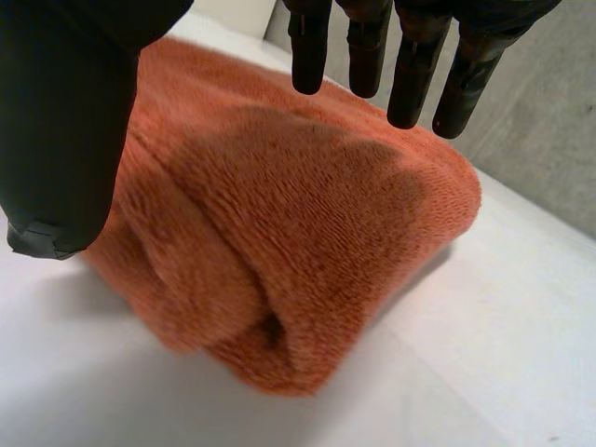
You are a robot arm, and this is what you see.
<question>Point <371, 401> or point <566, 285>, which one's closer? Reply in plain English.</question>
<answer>Point <371, 401> sits closer.</answer>
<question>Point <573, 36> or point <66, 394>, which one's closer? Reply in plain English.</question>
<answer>Point <66, 394> sits closer.</answer>
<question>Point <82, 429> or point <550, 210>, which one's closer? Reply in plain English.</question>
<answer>Point <82, 429> sits closer.</answer>
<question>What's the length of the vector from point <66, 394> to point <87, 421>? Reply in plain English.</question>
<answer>roughly 0.009 m</answer>
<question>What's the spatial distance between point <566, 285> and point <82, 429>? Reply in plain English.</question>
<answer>I get 0.358 m.</answer>
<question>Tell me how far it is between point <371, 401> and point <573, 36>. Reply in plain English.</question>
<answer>I'd say 0.640 m.</answer>
